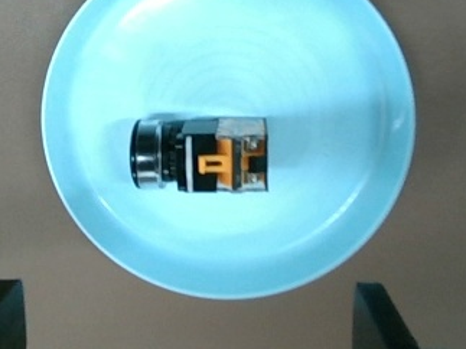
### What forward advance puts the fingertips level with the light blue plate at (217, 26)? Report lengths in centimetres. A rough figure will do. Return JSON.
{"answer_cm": 12}

